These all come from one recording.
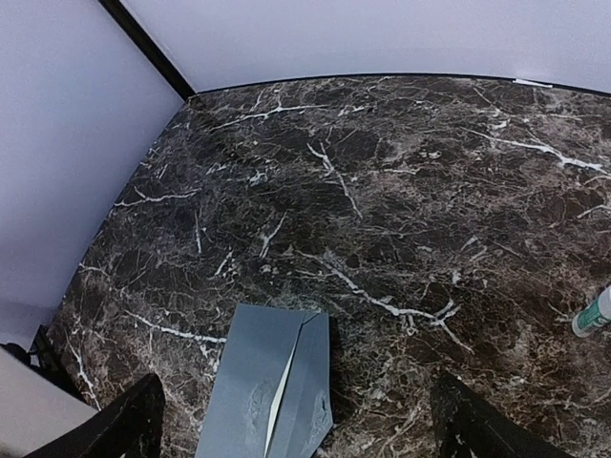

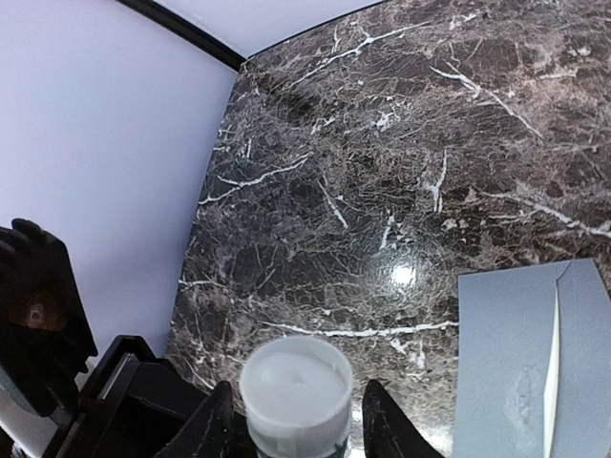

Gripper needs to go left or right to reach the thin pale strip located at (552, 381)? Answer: right
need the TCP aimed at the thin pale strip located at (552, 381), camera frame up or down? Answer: down
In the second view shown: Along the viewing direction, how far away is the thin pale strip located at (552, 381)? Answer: approximately 7.4 inches
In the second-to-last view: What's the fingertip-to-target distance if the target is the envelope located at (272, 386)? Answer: approximately 9.9 inches
